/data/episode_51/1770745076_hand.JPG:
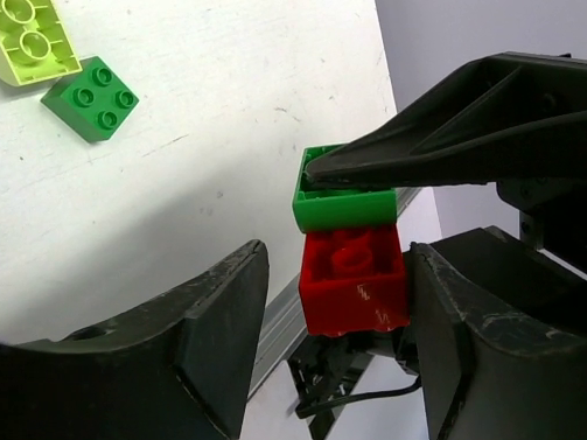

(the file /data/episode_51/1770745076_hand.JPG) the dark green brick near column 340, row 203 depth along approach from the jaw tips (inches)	0.3
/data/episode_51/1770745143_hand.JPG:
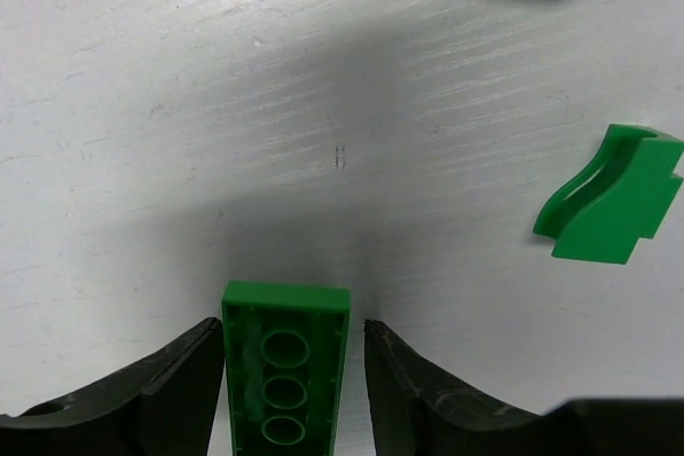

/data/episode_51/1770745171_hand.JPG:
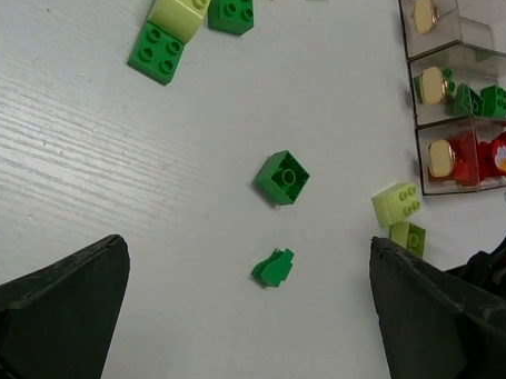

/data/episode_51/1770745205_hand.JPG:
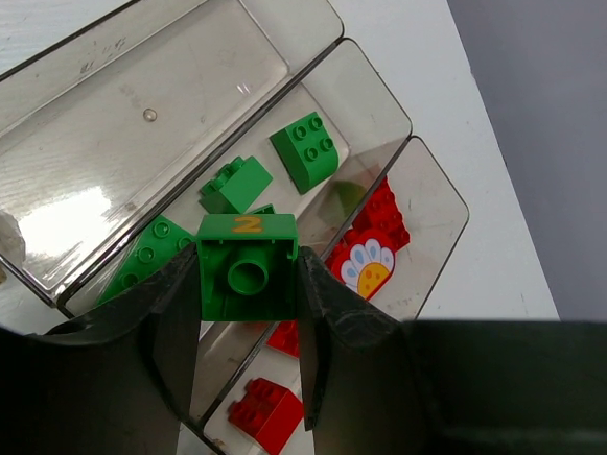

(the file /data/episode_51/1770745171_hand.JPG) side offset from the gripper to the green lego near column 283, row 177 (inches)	0.8 to the right
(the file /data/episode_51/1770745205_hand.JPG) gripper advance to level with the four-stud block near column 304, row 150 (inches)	4.8
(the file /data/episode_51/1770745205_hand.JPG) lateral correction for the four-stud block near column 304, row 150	right
